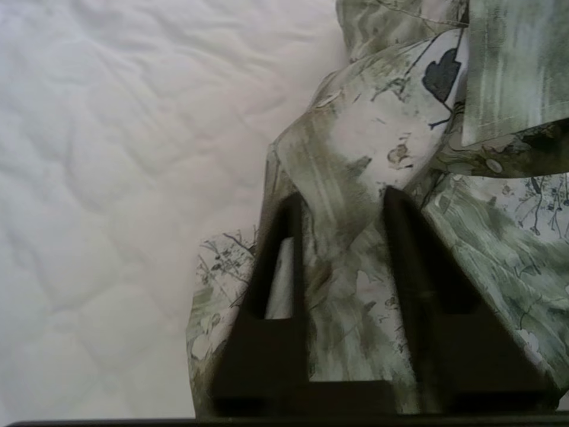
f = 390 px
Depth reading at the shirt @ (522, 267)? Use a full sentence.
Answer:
The shirt @ (522, 267) sits 14.7 inches from the camera.
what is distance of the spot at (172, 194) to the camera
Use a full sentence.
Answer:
The spot at (172, 194) sits 15.2 inches from the camera.
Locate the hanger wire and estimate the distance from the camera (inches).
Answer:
No hanger wire in view, so I can't say.
